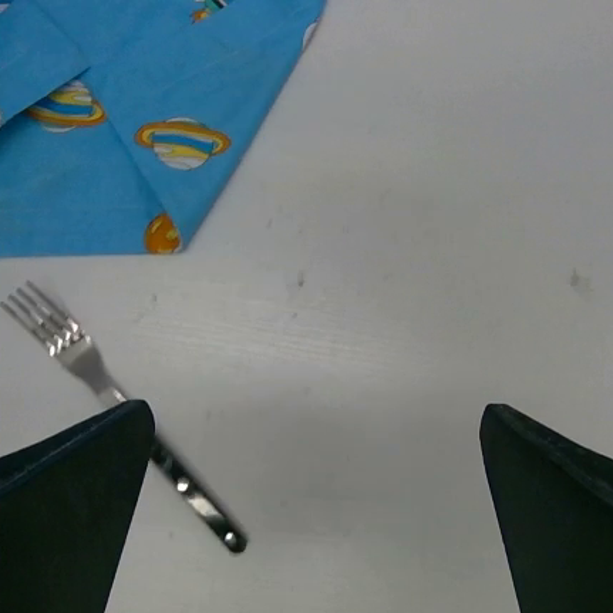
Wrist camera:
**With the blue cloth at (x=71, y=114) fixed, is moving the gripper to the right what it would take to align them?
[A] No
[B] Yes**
[A] No

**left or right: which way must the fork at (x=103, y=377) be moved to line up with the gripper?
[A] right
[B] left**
[A] right

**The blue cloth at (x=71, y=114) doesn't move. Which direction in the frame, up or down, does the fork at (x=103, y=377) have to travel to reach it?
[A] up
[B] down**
[A] up

